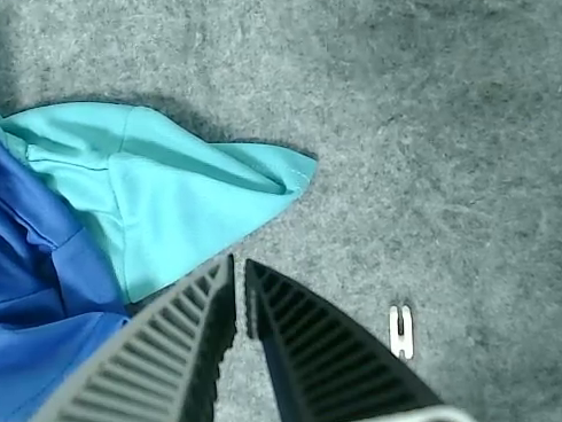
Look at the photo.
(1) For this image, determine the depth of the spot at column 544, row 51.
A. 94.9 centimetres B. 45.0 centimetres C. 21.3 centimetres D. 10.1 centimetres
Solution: C. 21.3 centimetres
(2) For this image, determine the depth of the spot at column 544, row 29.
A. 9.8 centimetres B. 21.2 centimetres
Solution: B. 21.2 centimetres
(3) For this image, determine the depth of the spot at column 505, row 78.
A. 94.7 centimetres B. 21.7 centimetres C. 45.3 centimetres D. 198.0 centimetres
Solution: B. 21.7 centimetres
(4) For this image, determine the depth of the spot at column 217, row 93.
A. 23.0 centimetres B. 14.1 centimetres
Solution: A. 23.0 centimetres
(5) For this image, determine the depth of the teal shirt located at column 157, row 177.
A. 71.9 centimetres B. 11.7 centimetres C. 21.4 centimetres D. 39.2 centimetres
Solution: C. 21.4 centimetres
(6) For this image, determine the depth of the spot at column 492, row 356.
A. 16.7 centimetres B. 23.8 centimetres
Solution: B. 23.8 centimetres
